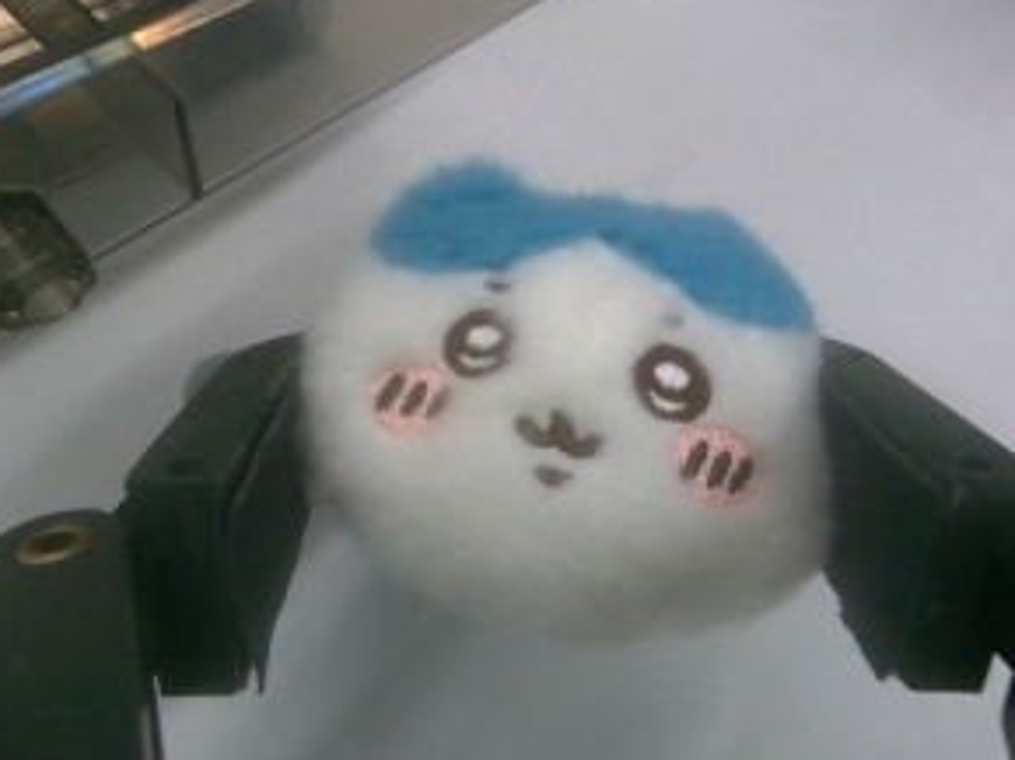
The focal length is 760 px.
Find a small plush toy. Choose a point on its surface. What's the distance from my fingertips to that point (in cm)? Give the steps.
Where the fingertips would meet: pixel (534, 390), depth ≈ 11.4 cm
Small plush toy: pixel (565, 432), depth ≈ 7.5 cm
Ahead = object depth - fingertip depth = 7.5 - 11.4 = -3.9 cm
Right of the fingertips ≈ 0.0 cm
Down from the fingertips ≈ 0.2 cm
Straight-line distance = √(ahead² + right² + down²) = √((-3.9)² + 0.0² + 0.2²) = 3.9 cm
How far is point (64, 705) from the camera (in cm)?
4.7
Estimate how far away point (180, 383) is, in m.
0.16
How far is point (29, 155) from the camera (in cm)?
7.4
